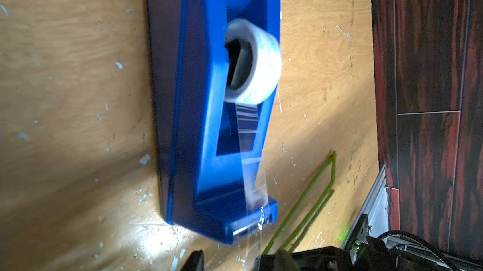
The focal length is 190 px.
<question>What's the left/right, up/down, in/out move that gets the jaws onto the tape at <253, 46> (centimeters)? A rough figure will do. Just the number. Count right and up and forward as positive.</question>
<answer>[1, 9, 4]</answer>
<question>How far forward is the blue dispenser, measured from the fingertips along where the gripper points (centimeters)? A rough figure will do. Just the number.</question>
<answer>5</answer>
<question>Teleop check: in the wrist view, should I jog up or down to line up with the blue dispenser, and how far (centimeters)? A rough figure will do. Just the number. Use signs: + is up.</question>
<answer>10</answer>
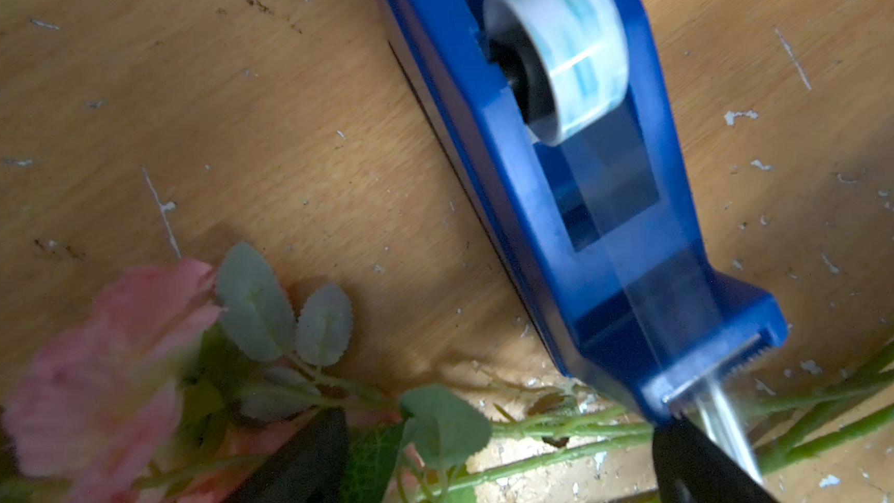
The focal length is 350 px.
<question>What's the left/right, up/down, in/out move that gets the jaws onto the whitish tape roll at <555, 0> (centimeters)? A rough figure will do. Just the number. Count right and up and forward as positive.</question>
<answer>[1, 10, 2]</answer>
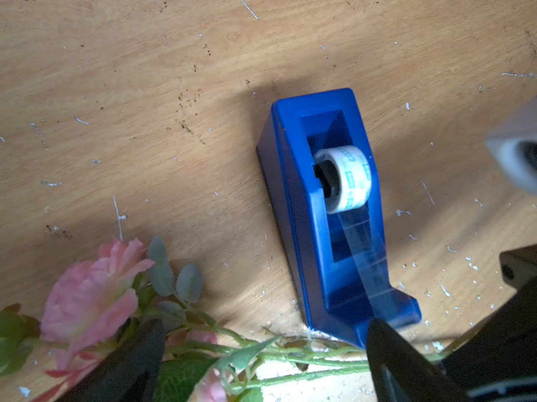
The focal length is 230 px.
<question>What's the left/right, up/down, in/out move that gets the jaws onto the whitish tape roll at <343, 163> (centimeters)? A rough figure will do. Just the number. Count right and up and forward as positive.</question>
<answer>[5, 5, 6]</answer>
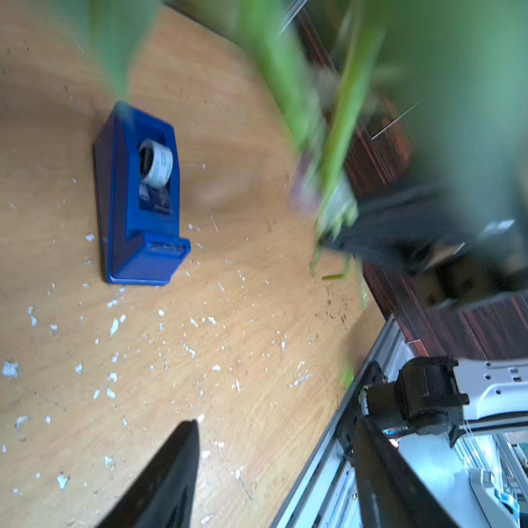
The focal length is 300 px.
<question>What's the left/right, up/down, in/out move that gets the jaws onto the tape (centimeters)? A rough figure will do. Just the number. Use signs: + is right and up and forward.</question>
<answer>[-10, 5, 21]</answer>
